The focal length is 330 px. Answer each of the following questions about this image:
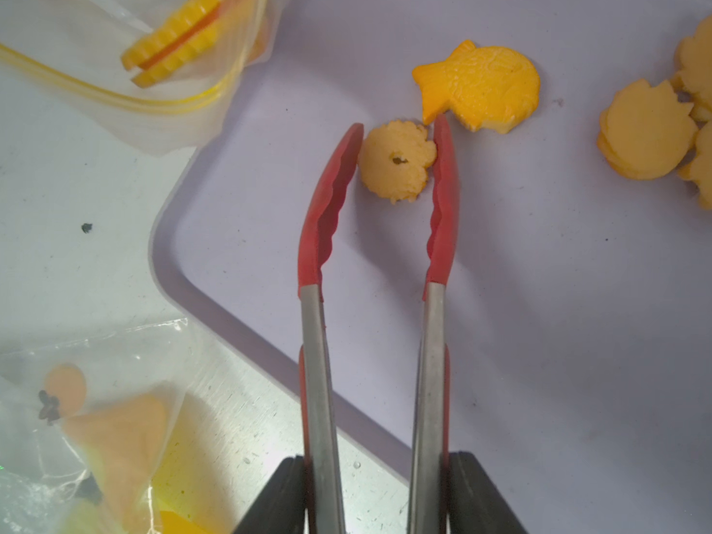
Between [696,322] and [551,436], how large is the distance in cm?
7.9

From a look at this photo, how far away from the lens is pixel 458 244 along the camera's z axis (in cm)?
16.7

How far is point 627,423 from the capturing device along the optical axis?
14.4 cm

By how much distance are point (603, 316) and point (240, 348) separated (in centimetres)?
17.7

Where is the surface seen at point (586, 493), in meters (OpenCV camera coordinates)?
(0.102, 0.094, 0.141)

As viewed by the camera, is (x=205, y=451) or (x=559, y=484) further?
(x=205, y=451)

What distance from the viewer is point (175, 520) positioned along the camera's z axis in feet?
0.535

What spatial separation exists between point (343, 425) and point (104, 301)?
160mm

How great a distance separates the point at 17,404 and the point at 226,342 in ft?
0.472

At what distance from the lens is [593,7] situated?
17.5 centimetres

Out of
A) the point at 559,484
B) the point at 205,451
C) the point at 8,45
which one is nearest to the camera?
the point at 559,484

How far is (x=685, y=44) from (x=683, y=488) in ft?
0.600

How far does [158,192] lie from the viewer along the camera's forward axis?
0.200m

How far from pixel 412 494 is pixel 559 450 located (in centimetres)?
9.8

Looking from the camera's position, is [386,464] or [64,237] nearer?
[386,464]

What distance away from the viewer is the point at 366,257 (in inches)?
6.79

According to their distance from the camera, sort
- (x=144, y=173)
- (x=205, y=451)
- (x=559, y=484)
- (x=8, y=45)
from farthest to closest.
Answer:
(x=8, y=45)
(x=144, y=173)
(x=205, y=451)
(x=559, y=484)

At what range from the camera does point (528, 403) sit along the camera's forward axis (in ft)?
0.493

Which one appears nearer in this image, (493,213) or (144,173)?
(493,213)

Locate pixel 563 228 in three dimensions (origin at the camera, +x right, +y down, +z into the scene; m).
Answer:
(0.100, -0.017, 0.161)

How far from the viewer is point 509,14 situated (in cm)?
18.1

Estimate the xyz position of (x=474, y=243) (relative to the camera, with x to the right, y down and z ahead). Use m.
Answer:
(0.060, -0.010, 0.166)

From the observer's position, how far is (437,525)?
0.077 metres
